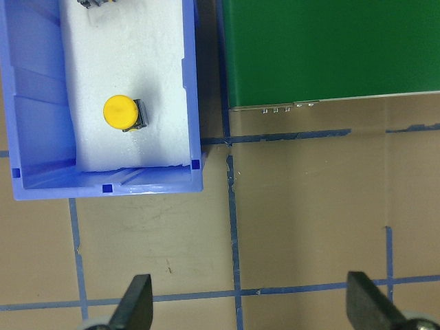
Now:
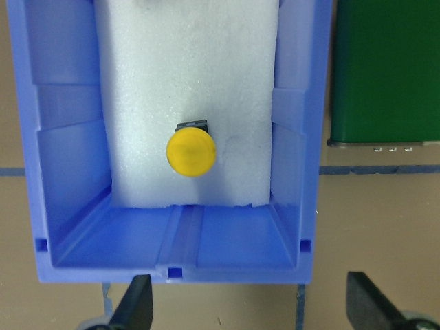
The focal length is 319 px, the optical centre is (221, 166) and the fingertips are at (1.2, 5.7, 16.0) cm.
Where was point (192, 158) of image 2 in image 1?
[120, 114]
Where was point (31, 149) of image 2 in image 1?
[9, 107]
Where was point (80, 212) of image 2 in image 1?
[49, 164]
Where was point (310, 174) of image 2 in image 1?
[191, 115]
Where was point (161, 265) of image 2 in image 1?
[98, 184]
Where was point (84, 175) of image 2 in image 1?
[51, 140]
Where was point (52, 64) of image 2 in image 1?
[26, 57]
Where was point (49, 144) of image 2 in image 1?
[23, 107]
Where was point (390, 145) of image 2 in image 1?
[271, 106]
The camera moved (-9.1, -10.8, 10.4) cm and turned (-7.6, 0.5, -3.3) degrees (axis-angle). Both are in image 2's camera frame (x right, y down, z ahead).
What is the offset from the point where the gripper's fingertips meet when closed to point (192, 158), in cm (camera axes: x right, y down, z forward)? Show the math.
Match in image 1: (120, 114)
Lens distortion: small
Corrected for the turn = (120, 114) rotated by (7.6, -0.5, 3.3) degrees = (118, 63)
Shift in y = 63 − 158 = -95 px
Pixels from centre = 63 − 166 = -103 px
Depth = (focal length × move down − pixels from centre × move ahead) / shift = (319 × (-10.8) − (-103) × 10.4) / (-95) = (-3445.2 − (-1071.2)) / (-95) = -2374 / (-95) = 25.0 cm
Right of the camera = (x − centre x) × depth / focal length = (192 − 221) × 25.0 / 319 = -2.3 cm
Down from the camera = (y − centre y) × depth / focal length = (158 − 166) × 25.0 / 319 = -0.6 cm
Offset = (right, down, depth) − fingertips = (-2.3, -0.6, 25.0) − (1.2, 5.7, 16.0) = (-3.5, -6.3, 9.0) cm
Between the fingers? no
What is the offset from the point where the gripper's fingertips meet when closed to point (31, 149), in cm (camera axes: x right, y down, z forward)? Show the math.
Match in image 1: (9, 107)
Lens distortion: small
Corrected for the turn = (9, 107) rotated by (7.6, -0.5, 3.3) degrees = (2, 48)
Shift in y = 48 − 149 = -101 px
Pixels from centre = 48 − 166 = -118 px
Depth = (focal length × move down − pixels from centre × move ahead) / shift = (319 × (-10.8) − (-118) × 10.4) / (-101) = (-3445.2 − (-1227.2)) / (-101) = -2218 / (-101) = 22.0 cm
Right of the camera = (x − centre x) × depth / focal length = (31 − 221) × 22.0 / 319 = -13.1 cm
Down from the camera = (y − centre y) × depth / focal length = (149 − 166) × 22.0 / 319 = -1.2 cm
Offset = (right, down, depth) − fingertips = (-13.1, -1.2, 22.0) − (1.2, 5.7, 16.0) = (-14.3, -6.9, 6.0) cm
Between the fingers? no
